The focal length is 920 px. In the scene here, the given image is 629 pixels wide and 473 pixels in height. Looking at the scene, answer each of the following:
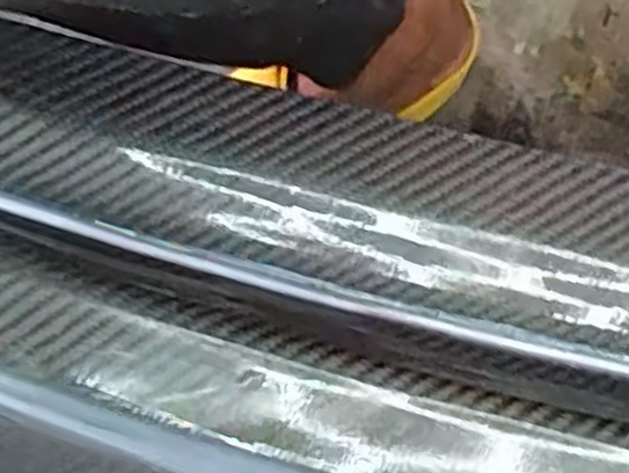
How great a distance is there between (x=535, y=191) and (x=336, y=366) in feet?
0.334

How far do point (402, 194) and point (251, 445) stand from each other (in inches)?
4.21

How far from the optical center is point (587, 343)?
34.4cm

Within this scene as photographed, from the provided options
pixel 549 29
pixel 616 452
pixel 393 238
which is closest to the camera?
pixel 616 452

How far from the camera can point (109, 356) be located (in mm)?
321

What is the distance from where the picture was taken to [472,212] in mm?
342

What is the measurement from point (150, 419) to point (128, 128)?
0.108m

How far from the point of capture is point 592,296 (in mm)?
343

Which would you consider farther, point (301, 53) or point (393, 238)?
point (301, 53)

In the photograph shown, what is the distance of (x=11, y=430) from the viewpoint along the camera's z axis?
1.047 ft

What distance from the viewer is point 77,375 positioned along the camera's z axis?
0.322m

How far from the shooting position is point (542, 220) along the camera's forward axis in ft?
1.119

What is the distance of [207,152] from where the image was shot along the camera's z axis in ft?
1.129

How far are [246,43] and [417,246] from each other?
0.162 metres

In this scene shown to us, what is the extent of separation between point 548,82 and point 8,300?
0.464 meters

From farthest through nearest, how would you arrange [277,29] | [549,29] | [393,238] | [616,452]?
[549,29] > [277,29] > [393,238] > [616,452]

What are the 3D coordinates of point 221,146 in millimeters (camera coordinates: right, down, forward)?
(-34, -33, 345)

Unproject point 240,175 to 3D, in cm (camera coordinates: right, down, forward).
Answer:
(-2.7, -2.2, 34.3)

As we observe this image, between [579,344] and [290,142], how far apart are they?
0.133 meters

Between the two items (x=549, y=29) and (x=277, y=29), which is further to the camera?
(x=549, y=29)

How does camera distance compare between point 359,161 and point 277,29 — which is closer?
point 359,161

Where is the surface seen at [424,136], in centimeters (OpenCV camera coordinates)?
(4.1, -3.7, 34.8)

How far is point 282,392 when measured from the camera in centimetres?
31.1
